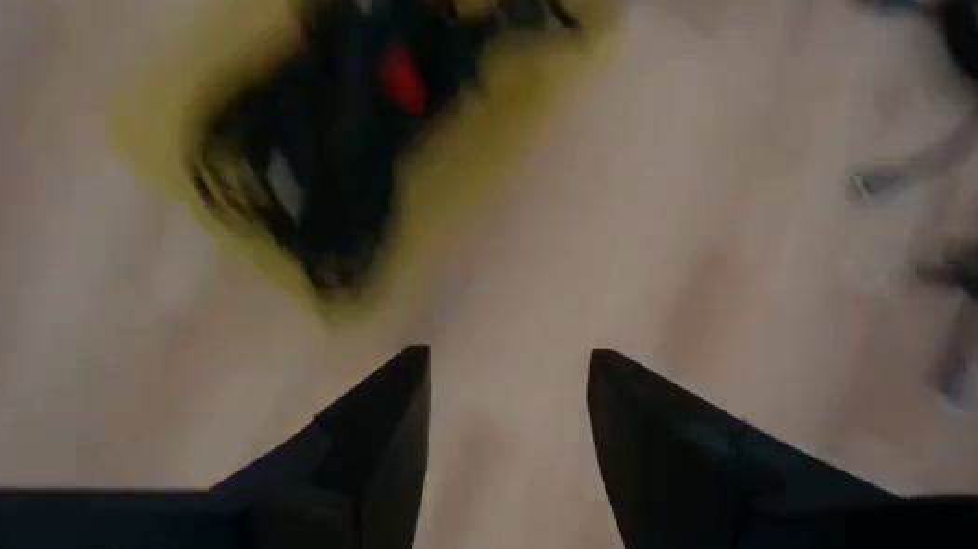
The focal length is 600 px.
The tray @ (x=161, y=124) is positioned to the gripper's left.
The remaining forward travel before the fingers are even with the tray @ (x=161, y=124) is 7.2 in.
